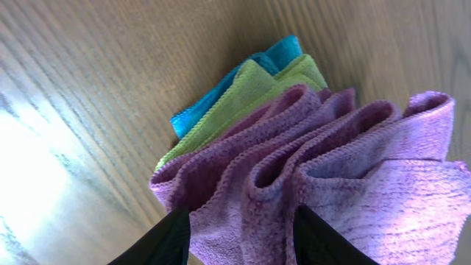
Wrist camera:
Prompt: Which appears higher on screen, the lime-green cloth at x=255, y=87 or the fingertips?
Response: the lime-green cloth at x=255, y=87

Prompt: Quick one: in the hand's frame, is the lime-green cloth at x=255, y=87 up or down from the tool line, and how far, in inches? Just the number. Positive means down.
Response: -1.2

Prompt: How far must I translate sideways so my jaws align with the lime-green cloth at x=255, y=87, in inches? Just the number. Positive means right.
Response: 0.5

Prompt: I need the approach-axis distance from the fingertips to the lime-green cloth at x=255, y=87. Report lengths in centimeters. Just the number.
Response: 7.8

